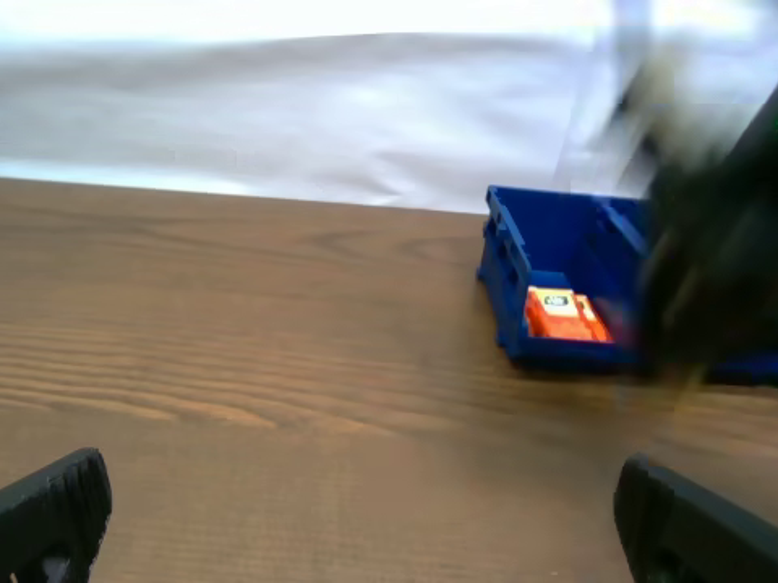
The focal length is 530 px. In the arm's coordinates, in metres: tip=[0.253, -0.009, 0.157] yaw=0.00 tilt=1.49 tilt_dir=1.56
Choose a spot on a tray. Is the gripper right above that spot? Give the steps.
Tray: at (525, 277)
Spot straight below the gripper: below the picture
Gap right in the picture: about 0.111 m
Gap up in the picture: about 0.254 m
Picture right, in the arm's axes = (cos(yaw), sin(yaw)) = (cos(0.00), sin(0.00)) = (1.000, 0.000)
Picture up, in the arm's axes = (-sin(yaw), cos(yaw)) = (0.000, 1.000)
Move = gap right * picture right + gap up * picture up = 0.111 * (1.000, 0.000) + 0.254 * (0.000, 1.000) = (0.111, 0.254) m
Goal = tip + move = (0.253, -0.009) + (0.111, 0.254) = (0.364, 0.245) m
Length of the move = sqrt(0.111^2 + 0.254^2) = 0.277 m
Lined up (within 0.02 m)? 0.277 >= 0.02, so no
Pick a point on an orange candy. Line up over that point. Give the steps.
Orange candy: at (566, 313)
Spot straight below the gripper: below the picture
Gap right in the picture: about 0.155 m
Gap up in the picture: about 0.274 m
Picture right, in the arm's axes = (cos(yaw), sin(yaw)) = (cos(0.00), sin(0.00)) = (1.000, 0.000)
Picture up, in the arm's axes = (-sin(yaw), cos(yaw)) = (0.000, 1.000)
Move = gap right * picture right + gap up * picture up = 0.155 * (1.000, 0.000) + 0.274 * (0.000, 1.000) = (0.155, 0.274) m
Goal = tip + move = (0.253, -0.009) + (0.155, 0.274) = (0.408, 0.265) m
Length of the move = sqrt(0.155^2 + 0.274^2) = 0.315 m
Lined up before the move (within 0.02 m)? 0.315 >= 0.02, so no
